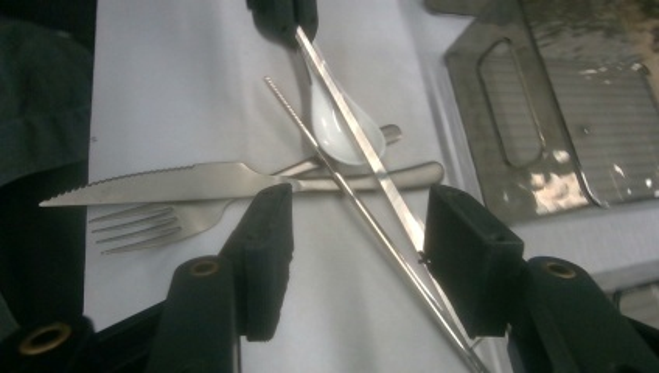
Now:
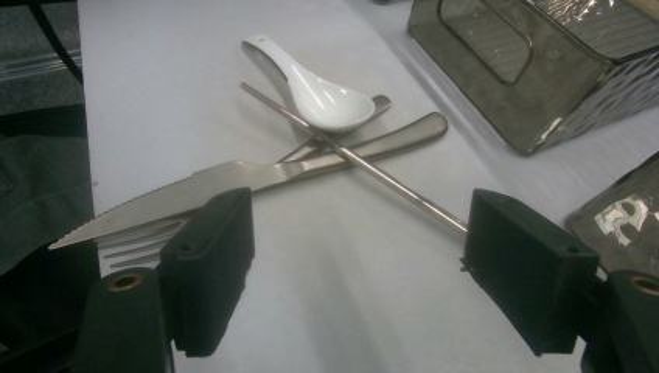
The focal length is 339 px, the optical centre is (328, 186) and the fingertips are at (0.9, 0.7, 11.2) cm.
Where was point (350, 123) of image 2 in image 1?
[352, 162]
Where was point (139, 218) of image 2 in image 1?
[134, 196]
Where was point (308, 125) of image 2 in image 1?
[317, 144]
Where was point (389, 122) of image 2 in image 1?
[393, 156]
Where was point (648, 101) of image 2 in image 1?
[615, 211]
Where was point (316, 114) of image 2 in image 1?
[328, 134]
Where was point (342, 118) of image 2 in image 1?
[348, 153]
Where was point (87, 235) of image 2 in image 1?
[80, 200]
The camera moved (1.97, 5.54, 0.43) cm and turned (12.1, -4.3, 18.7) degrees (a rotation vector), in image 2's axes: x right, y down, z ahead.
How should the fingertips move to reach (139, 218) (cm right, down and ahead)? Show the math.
Match in image 1: (134, 196)
Lens distortion: small
Without the rotation = (134, 196) rotated by (-12.1, 4.3, -18.7) degrees = (183, 325)
Disparity in y = 325 - 218 = 107 px
Pixels from centre = 325 - 186 = 139 px
Depth = (focal length * move down - pixels from centre * move ahead) / disparity = (339 * 5.54 - 139 * 0.43) / 107 = (1878.06 - 59.77) / 107 = 1818.29 / 107 = 17.0 cm
Right of the camera = (x - centre x) * depth / focal length = (139 - 328) * 17.0 / 339 = -9.5 cm
Down from the camera = (y - centre y) * depth / focal length = (218 - 186) * 17.0 / 339 = 1.6 cm
Offset = (right, down, depth) - fingertips = (-9.5, 1.6, 17.0) - (0.9, 0.7, 11.2) = (-10.4, 0.9, 5.8) cm
If I closed now, would that point be between the fingertips? no
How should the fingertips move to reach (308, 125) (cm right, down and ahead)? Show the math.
Match in image 1: (317, 144)
Lens distortion: small
Without the rotation = (317, 144) rotated by (-12.1, 4.3, -18.7) degrees = (341, 216)
Disparity in y = 216 - 125 = 91 px
Pixels from centre = 216 - 186 = 30 px
Depth = (focal length * move down - pixels from centre * move ahead) / disparity = (339 * 5.54 - 30 * 0.43) / 91 = (1878.06 - 12.9) / 91 = 1865.16 / 91 = 20.5 cm
Right of the camera = (x - centre x) * depth / focal length = (308 - 328) * 20.5 / 339 = -1.2 cm
Down from the camera = (y - centre y) * depth / focal length = (125 - 186) * 20.5 / 339 = -3.7 cm
Offset = (right, down, depth) - fingertips = (-1.2, -3.7, 20.5) - (0.9, 0.7, 11.2) = (-2.1, -4.4, 9.3) cm
If I closed now, would that point be between the fingertips? no
